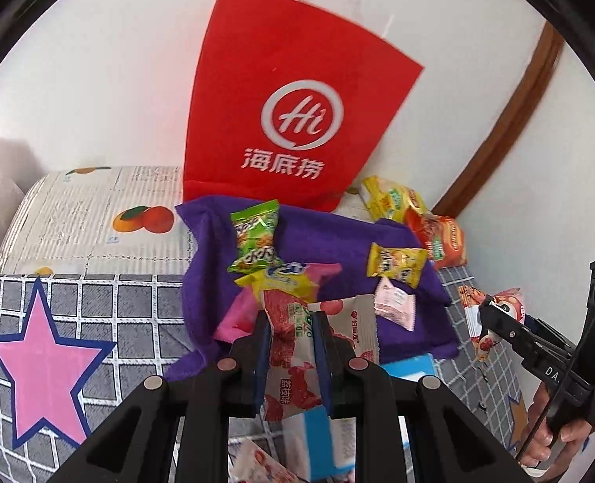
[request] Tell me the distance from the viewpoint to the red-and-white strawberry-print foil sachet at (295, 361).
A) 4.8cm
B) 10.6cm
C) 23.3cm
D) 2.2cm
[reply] B)
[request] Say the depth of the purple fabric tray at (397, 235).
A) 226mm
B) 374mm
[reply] B)
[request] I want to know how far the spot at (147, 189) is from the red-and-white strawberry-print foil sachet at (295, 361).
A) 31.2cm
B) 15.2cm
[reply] A)
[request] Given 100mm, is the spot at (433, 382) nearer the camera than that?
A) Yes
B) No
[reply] A)
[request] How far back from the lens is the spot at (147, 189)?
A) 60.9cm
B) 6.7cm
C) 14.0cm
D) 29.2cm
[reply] D)
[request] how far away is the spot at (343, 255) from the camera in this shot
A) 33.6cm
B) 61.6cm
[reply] A)
